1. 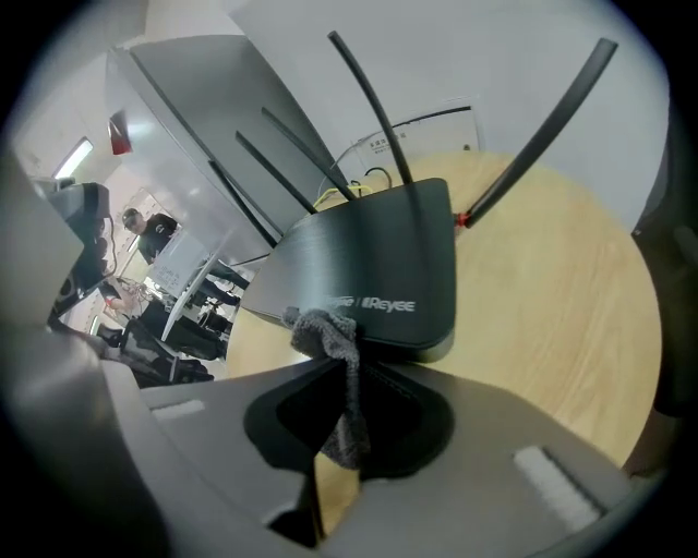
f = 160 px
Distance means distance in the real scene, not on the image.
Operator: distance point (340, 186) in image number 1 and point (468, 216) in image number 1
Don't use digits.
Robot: Seventeen centimetres.
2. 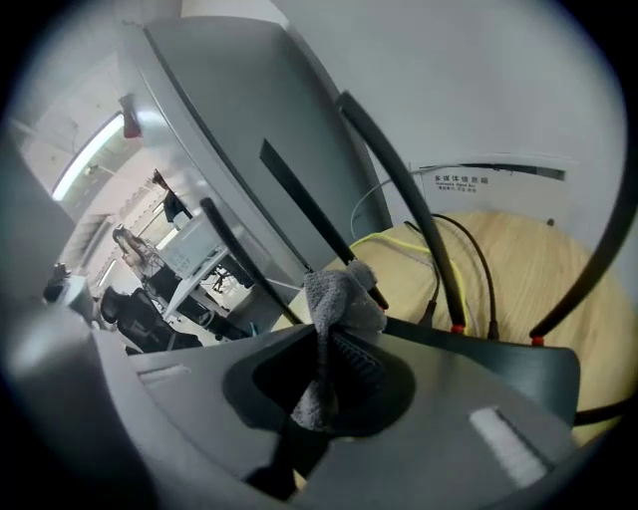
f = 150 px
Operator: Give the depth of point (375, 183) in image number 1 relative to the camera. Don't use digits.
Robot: Thirty-three centimetres.
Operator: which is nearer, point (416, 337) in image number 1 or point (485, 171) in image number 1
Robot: Point (416, 337) in image number 1.
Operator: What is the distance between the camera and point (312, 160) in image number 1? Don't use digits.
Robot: Nineteen centimetres.
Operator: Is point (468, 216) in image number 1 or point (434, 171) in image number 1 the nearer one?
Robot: Point (468, 216) in image number 1.
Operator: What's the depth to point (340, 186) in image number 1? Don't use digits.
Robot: Twenty-one centimetres.
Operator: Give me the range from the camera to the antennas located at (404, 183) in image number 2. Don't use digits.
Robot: Six centimetres.
